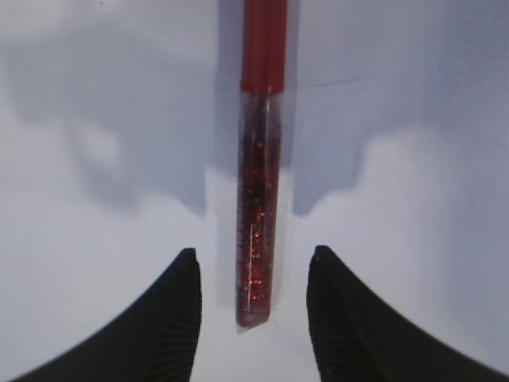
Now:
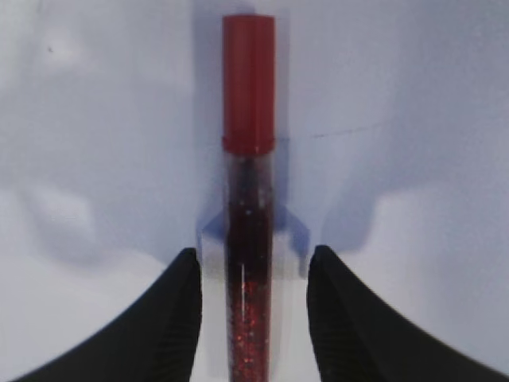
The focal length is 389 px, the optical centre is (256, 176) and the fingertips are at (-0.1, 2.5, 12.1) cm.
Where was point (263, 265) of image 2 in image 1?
[270, 192]
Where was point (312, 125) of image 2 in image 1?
[317, 73]
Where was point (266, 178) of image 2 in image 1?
[276, 116]
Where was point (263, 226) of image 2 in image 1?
[272, 158]
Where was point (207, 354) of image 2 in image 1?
[216, 280]
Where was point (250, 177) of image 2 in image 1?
[262, 115]
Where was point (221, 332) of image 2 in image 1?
[231, 250]
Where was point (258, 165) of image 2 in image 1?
[269, 103]
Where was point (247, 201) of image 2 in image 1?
[259, 135]
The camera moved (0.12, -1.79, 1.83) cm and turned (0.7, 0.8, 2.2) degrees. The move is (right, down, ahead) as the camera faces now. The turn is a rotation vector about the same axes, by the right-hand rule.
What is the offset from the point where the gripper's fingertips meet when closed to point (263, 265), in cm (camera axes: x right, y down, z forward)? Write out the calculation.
Same point in image 1: (270, 192)
Lens distortion: small
Corrected for the turn = (270, 192) rotated by (-0.7, -0.8, -2.2) degrees = (265, 196)
Parallax in y = 196 - 265 = -69 px
Pixels from centre = 196 - 176 = 20 px
Depth = (focal length * move down - pixels from centre * move ahead) / parallax = (389 * (-1.79) - 20 * 1.83) / (-69) = (-696.31 - 36.6) / (-69) = -732.91 / (-69) = 10.6 cm
Right of the camera = (x - centre x) * depth / focal length = (263 - 256) * 10.6 / 389 = 0.2 cm
Down from the camera = (y - centre y) * depth / focal length = (265 - 176) * 10.6 / 389 = 2.4 cm
Offset = (right, down, depth) - fingertips = (0.2, 2.4, 10.6) - (-0.1, 2.5, 12.1) = (0.3, -0.1, -1.5) cm
Between the fingers? yes
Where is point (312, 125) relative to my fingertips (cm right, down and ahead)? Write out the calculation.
Same point in image 1: (317, 73)
Lens distortion: small
Corrected for the turn = (317, 73) rotated by (-0.7, -0.8, -2.2) degrees = (307, 76)
Parallax in y = 76 - 125 = -49 px
Pixels from centre = 76 - 176 = -100 px
Depth = (focal length * move down - pixels from centre * move ahead) / parallax = (389 * (-1.79) - (-100) * 1.83) / (-49) = (-696.31 - (-183)) / (-49) = -513.31 / (-49) = 10.5 cm
Right of the camera = (x - centre x) * depth / focal length = (312 - 256) * 10.5 / 389 = 1.5 cm
Down from the camera = (y - centre y) * depth / focal length = (125 - 176) * 10.5 / 389 = -1.4 cm
Offset = (right, down, depth) - fingertips = (1.5, -1.4, 10.5) - (-0.1, 2.5, 12.1) = (1.6, -3.9, -1.6) cm
Between the fingers? no
